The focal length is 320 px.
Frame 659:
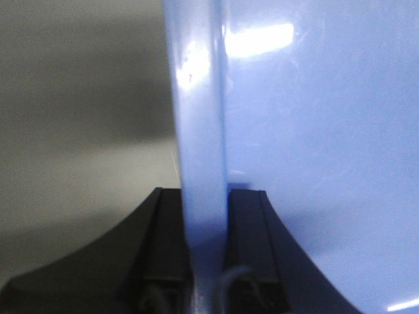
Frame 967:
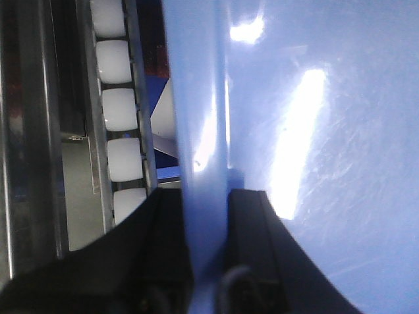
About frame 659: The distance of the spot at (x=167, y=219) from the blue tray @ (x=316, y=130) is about 7.4 cm.
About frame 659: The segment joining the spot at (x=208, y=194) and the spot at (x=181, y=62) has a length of 3.5 cm.
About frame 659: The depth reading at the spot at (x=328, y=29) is 12.4 cm.
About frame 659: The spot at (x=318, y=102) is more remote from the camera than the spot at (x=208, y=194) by 4.4 cm.
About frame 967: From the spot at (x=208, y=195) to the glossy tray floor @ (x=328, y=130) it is 7.5 cm.
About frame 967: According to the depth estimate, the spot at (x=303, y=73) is 13.5 cm from the camera.
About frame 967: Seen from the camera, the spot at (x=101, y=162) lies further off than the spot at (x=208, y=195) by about 13.8 cm.
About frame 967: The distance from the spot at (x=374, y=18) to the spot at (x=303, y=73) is 3.9 cm.
